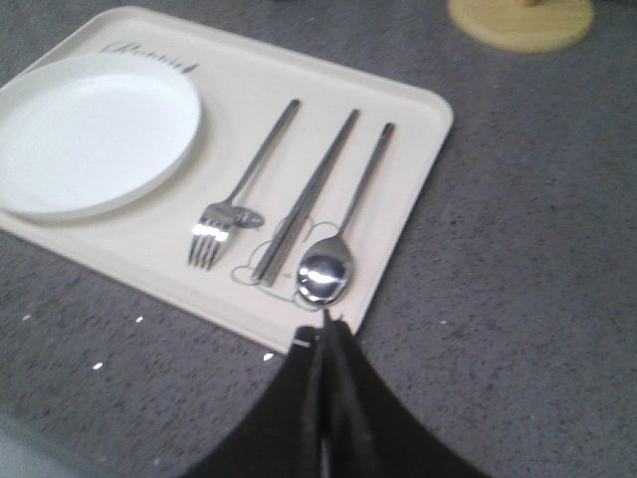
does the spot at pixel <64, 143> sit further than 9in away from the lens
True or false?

true

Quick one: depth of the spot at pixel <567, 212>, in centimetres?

37.0cm

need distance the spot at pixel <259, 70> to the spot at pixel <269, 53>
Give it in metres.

0.022m

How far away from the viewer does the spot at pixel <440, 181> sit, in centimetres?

38.9cm

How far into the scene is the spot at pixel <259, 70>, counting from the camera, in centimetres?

47.1cm

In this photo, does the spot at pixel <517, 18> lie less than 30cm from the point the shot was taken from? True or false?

false

